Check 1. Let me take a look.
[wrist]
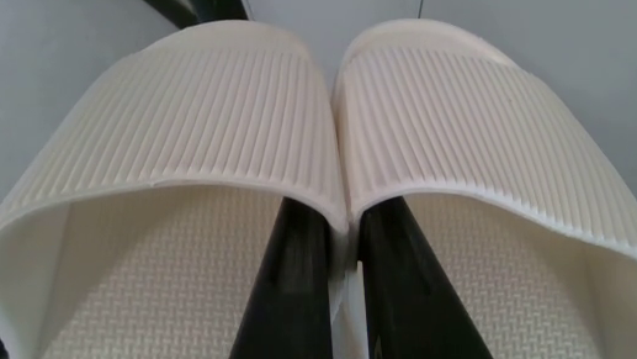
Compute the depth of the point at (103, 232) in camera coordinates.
16.9 cm.
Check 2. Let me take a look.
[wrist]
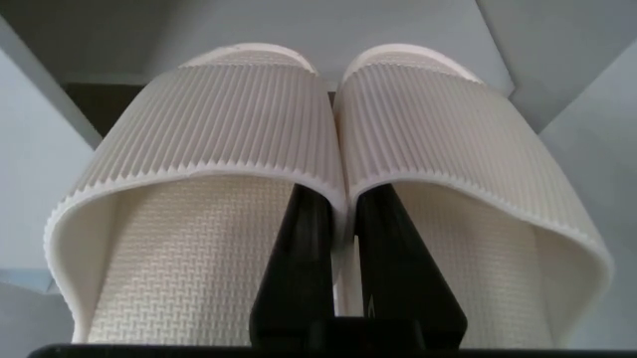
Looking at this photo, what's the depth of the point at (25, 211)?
21.4 cm.
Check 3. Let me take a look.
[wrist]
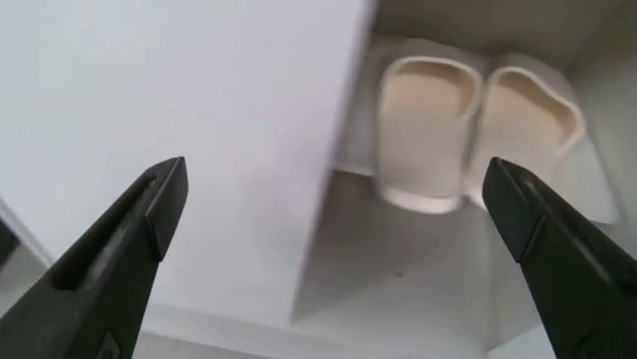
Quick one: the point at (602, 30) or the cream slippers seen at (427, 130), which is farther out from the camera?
The point at (602, 30).
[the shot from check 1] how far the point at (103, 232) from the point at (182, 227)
3.3 cm.
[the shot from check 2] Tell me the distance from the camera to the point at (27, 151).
17.4 cm.
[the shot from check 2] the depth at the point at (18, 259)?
26.3 cm.
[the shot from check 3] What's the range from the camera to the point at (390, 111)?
38.2 cm.
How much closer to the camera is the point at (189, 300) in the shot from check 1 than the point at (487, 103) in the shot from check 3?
23.3 cm.
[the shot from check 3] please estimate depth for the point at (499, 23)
47.0 cm.
